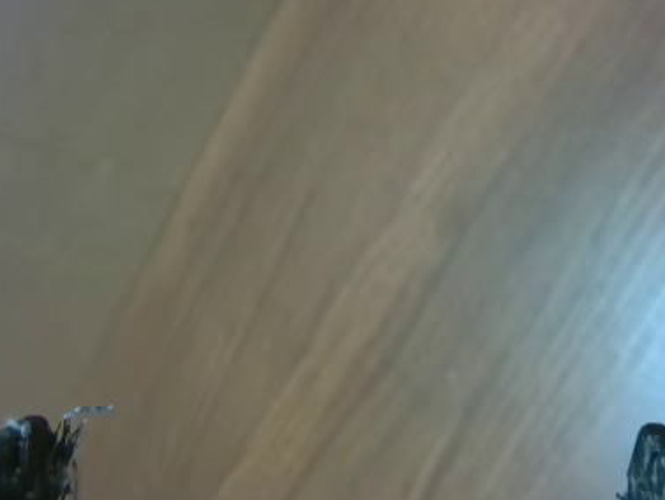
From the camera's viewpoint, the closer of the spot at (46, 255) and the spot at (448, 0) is the spot at (448, 0).
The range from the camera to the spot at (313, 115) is 24.9 inches.
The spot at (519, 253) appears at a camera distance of 16.1 inches.
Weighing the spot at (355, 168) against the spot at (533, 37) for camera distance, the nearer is the spot at (533, 37).
